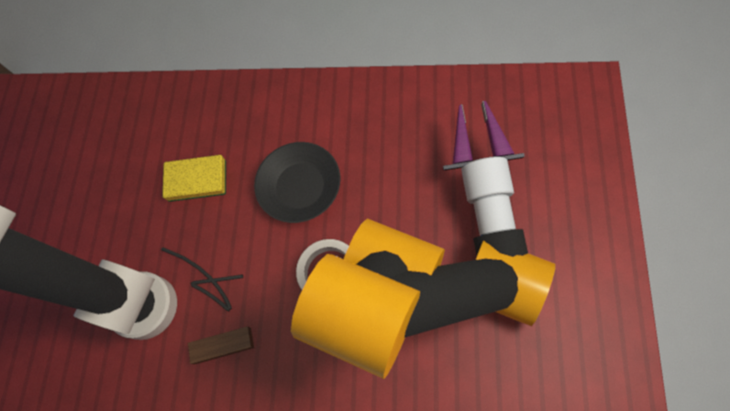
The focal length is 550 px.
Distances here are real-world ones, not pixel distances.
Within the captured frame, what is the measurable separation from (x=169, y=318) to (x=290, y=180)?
0.971ft

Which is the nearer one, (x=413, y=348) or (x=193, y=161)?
(x=413, y=348)

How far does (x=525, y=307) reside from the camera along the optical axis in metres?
0.749

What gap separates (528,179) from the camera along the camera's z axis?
90.5cm

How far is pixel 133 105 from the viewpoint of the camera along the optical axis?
3.418ft

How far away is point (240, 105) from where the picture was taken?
1.016 metres

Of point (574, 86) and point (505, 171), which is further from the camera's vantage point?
point (574, 86)

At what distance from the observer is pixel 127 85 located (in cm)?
105.8

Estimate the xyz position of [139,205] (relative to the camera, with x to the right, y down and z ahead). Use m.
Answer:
(-0.393, 0.001, 0.968)

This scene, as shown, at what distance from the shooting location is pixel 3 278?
55.4 centimetres

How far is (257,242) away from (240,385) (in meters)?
0.227

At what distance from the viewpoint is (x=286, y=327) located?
2.843 feet

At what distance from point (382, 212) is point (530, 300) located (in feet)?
0.939

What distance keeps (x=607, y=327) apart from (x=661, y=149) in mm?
988

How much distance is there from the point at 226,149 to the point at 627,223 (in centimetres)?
69.3

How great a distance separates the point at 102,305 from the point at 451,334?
1.627 feet

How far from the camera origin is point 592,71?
960mm

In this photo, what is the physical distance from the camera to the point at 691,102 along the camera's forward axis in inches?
63.95

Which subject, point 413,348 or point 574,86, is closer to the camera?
point 413,348

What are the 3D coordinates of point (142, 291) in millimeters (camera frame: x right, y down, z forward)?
(-324, 125, 807)

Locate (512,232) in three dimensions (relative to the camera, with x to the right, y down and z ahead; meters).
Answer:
(0.211, 0.039, 0.776)
